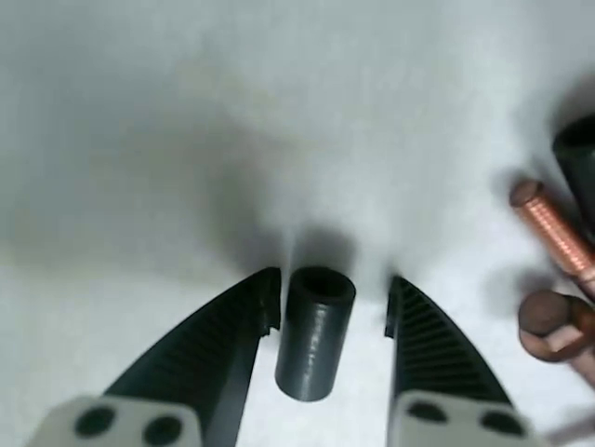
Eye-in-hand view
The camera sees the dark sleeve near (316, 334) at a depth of 4.8 in.
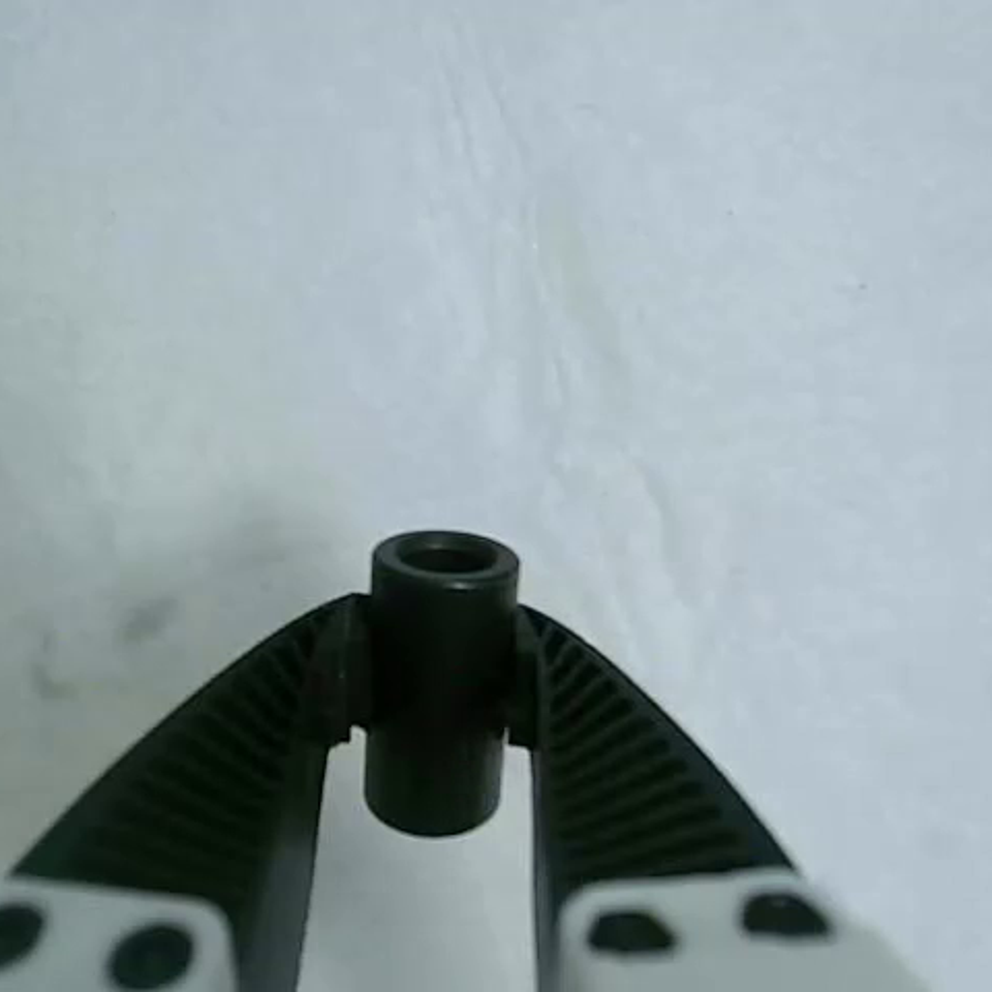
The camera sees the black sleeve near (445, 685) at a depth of 4.9 in.
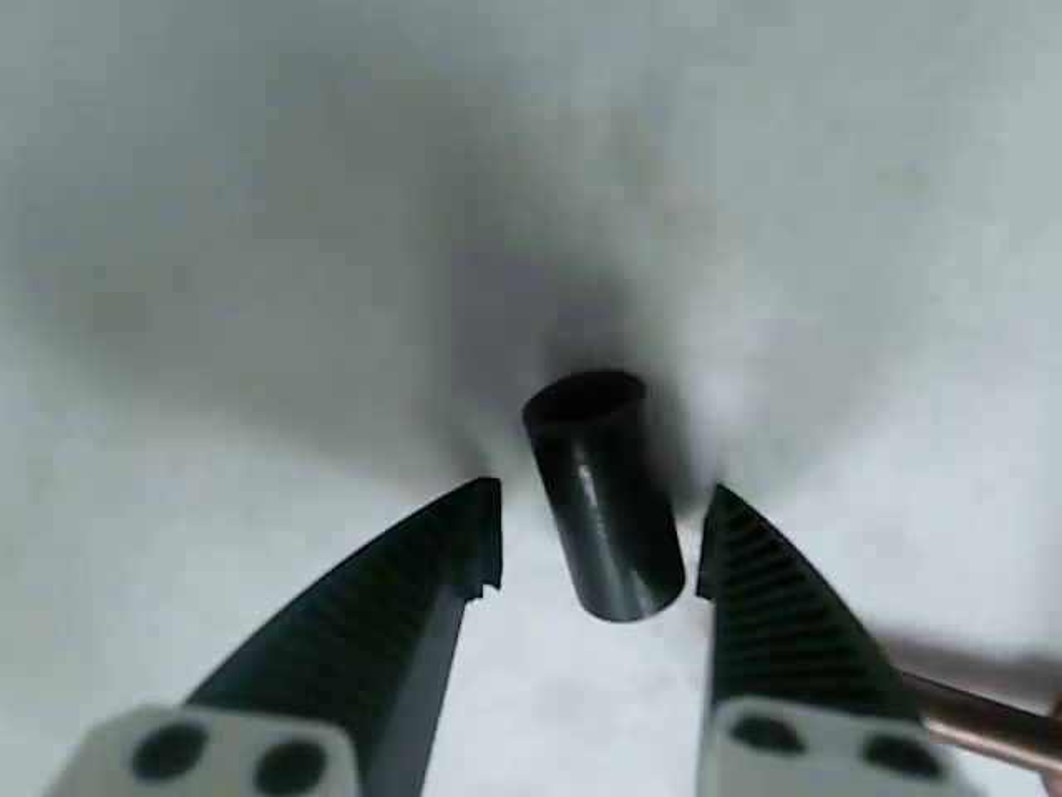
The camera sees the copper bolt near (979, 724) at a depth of 5.1 in.
